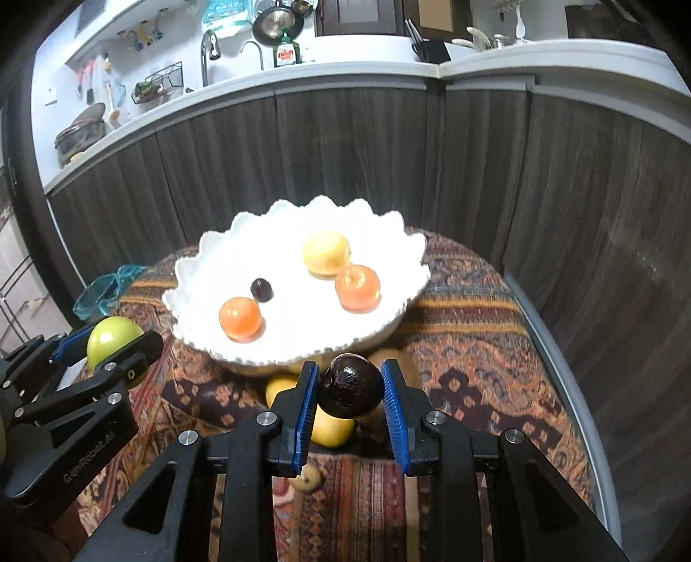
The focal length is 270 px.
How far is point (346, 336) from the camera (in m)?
0.263
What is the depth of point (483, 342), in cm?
24.8
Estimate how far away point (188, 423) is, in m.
0.191
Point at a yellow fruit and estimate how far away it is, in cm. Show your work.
Position in the image: (327, 248)
Edges: (302, 253), (349, 253)
Span in the image = 349 - 302 = 47 px
Actual span: about 5.6 cm
Depth = focal length * actual span / span in the image = 270 * 5.6 / 47 = 32.2 cm
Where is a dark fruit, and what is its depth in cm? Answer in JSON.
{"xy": [351, 387], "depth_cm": 10.1}
